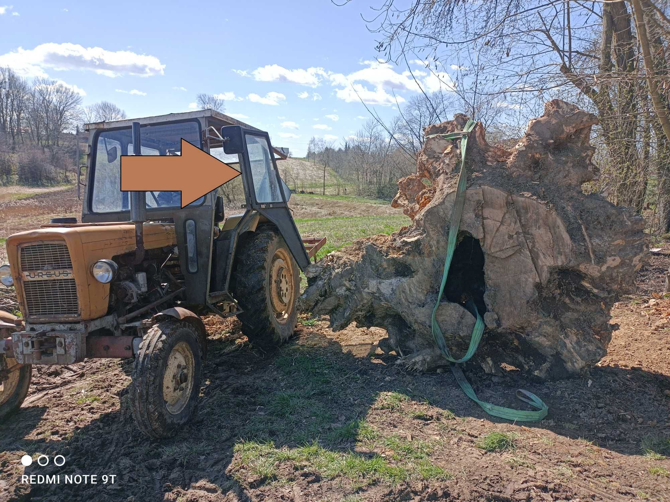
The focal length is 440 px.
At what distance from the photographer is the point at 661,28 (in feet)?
14.8

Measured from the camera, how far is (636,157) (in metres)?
6.59

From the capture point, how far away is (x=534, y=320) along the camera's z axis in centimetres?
394

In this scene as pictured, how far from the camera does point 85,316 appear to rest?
343cm

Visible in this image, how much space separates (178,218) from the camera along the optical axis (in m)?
4.60

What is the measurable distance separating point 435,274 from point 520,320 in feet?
2.81

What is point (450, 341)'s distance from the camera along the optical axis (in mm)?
4239

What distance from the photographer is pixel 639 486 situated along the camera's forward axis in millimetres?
2718

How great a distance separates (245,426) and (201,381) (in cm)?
58

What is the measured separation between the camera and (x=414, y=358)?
14.3 ft

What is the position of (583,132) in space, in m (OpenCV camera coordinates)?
(2.27, -1.09, 4.07)

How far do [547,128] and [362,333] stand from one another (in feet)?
10.5

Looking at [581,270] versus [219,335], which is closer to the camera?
[581,270]

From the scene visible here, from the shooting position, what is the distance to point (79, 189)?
4987 mm

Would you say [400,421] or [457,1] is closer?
[400,421]

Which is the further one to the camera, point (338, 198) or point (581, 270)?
point (338, 198)

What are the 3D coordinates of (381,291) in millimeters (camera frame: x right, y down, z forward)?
(467, 408, 4453)

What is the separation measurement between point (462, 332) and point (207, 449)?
7.90ft

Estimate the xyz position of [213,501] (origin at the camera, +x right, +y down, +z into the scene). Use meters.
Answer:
(-0.75, 1.54, 2.74)

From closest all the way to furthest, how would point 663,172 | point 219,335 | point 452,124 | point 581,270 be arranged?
point 581,270
point 452,124
point 219,335
point 663,172

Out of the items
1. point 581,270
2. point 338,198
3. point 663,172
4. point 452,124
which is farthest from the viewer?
point 338,198

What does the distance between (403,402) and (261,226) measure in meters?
2.81

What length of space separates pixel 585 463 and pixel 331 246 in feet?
35.0
